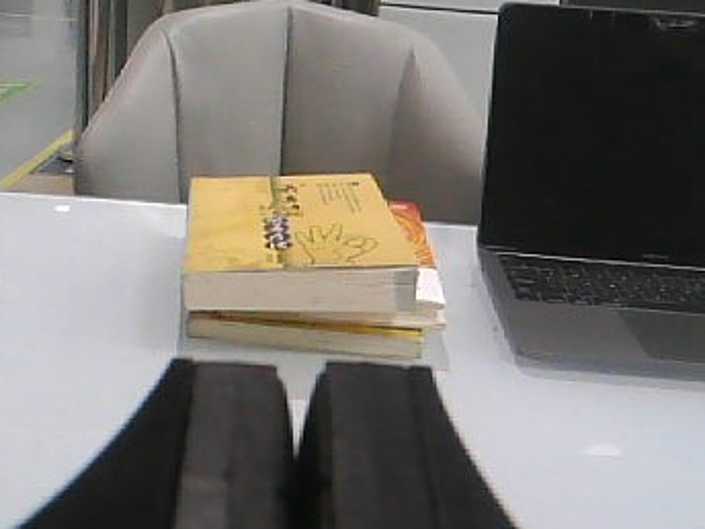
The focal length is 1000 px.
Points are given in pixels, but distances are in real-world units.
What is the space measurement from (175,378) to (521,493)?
431 millimetres

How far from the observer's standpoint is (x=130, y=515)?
0.084 m

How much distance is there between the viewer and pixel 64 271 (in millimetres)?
750

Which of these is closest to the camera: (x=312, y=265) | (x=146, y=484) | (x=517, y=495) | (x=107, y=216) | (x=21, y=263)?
(x=146, y=484)

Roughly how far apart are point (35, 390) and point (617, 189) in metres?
0.497

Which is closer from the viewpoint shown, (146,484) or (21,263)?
(146,484)

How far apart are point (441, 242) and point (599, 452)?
1.112 feet

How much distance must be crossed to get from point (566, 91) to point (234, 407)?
754 millimetres

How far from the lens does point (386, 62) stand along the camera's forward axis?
3.851 ft

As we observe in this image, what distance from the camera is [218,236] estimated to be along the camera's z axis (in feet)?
2.196

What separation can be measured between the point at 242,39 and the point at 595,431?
733 mm

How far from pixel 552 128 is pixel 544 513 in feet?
1.329

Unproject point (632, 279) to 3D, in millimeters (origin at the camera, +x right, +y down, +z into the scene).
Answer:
(217, 11, 800)

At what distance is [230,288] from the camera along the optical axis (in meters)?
0.610

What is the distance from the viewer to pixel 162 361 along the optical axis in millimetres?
621

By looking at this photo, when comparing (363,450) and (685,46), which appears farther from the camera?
(685,46)

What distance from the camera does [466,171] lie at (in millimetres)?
1108

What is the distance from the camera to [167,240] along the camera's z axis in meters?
0.829

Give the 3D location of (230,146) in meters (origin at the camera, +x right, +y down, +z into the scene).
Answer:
(-0.143, -0.138, 1.164)

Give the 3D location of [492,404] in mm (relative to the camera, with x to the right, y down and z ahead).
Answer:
(82, 82, 602)

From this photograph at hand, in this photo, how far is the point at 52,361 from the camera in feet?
1.999

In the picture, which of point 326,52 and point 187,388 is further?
point 326,52

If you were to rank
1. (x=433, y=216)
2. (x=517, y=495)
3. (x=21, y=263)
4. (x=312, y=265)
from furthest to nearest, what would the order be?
(x=433, y=216) → (x=21, y=263) → (x=312, y=265) → (x=517, y=495)
